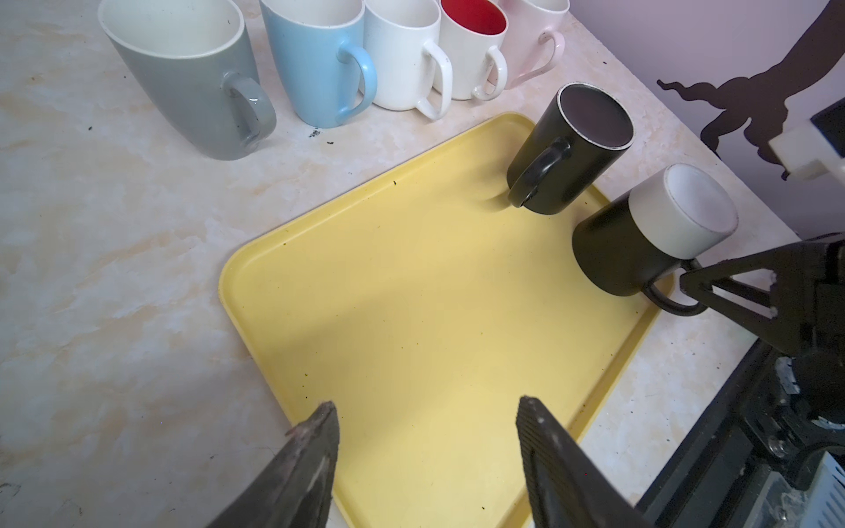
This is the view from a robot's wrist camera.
- In this wrist photo, which way must the black mug seen at 582,134 be shifted sideways to sit at the horizontal centre?
= left
- Toward which side of the frame must the yellow tray seen at 415,305 be moved to get to the black mug seen at 582,134? Say left or right.
= right
- If the black mug seen at 582,134 is your reference, is the yellow tray seen at 415,305 up or down in this image?
= down
- If the gripper travels 14cm the way it's pointing, do its fingertips stop short of the point level with the black mug seen at 582,134? (yes/no)
= Yes
